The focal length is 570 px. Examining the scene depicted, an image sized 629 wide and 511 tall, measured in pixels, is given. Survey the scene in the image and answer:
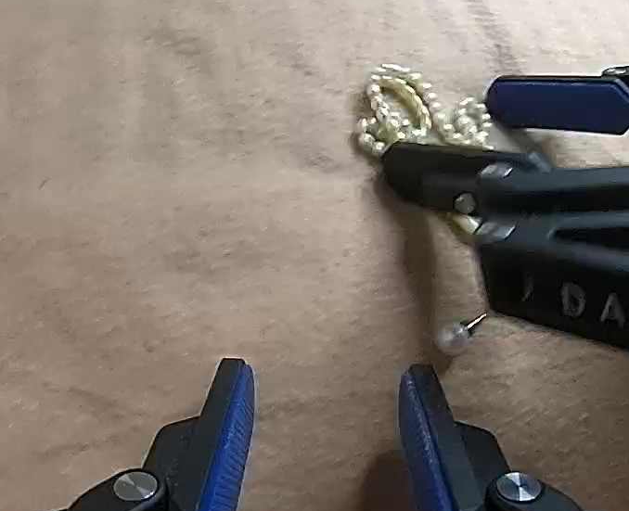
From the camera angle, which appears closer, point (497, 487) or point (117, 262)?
point (497, 487)

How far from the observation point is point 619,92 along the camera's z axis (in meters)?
0.152

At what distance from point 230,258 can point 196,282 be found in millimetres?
11

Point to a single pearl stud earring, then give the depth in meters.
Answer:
(455, 336), 0.144 meters

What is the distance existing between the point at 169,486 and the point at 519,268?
0.070m

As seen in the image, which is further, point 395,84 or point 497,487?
point 395,84

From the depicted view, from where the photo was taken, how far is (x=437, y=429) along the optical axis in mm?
94

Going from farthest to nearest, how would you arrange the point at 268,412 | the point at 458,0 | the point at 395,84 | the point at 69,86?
the point at 458,0 > the point at 395,84 > the point at 69,86 > the point at 268,412

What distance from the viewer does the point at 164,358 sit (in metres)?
0.130

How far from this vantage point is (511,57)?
198 mm

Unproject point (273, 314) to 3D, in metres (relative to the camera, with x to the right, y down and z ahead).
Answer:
(-0.010, 0.015, 0.140)

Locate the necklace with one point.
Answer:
(399, 108)

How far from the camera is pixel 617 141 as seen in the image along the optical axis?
19.3 centimetres

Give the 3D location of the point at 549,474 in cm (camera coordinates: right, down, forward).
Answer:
(6.3, 5.9, 13.7)

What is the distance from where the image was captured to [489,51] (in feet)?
0.647

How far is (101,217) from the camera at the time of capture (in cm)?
14.0

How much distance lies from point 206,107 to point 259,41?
33mm

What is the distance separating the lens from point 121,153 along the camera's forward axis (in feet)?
0.488
